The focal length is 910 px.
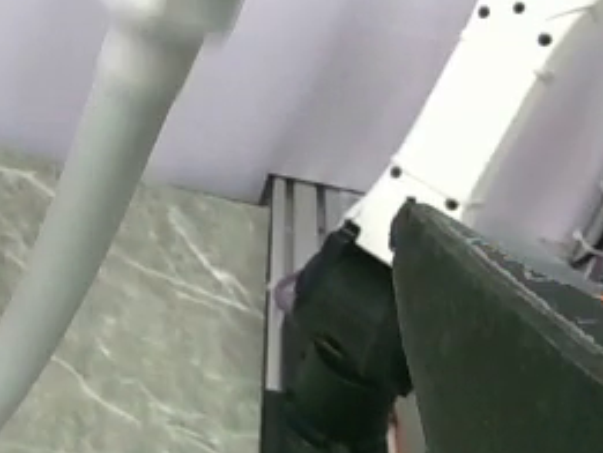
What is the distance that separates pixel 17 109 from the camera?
2.683ft

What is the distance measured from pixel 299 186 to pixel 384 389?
0.323m

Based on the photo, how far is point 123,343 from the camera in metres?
0.639

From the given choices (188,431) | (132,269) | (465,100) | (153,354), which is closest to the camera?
(465,100)

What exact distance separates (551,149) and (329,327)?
40.0cm

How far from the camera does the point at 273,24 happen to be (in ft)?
2.548

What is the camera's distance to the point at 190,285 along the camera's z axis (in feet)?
2.331

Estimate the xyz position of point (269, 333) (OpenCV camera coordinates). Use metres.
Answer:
(-0.026, 0.078, 0.687)

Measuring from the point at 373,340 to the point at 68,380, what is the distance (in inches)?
8.18

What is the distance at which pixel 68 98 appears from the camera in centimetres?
81.1

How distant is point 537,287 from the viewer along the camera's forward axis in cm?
11.2

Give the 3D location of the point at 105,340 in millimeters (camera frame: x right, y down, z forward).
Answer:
(-138, 80, 636)

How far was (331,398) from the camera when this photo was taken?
0.588m

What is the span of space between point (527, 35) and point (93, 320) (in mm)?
354

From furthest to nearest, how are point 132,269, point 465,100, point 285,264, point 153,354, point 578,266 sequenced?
point 578,266, point 285,264, point 132,269, point 153,354, point 465,100

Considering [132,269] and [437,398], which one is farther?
[132,269]

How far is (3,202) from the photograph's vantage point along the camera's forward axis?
727 mm

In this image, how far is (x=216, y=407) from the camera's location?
2.026 ft

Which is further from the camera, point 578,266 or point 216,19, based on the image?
point 578,266

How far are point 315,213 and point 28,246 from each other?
10.51 inches

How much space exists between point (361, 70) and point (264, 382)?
11.86 inches

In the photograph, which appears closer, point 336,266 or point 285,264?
point 336,266

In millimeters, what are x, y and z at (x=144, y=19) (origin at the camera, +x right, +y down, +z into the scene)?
(-24, -31, 134)
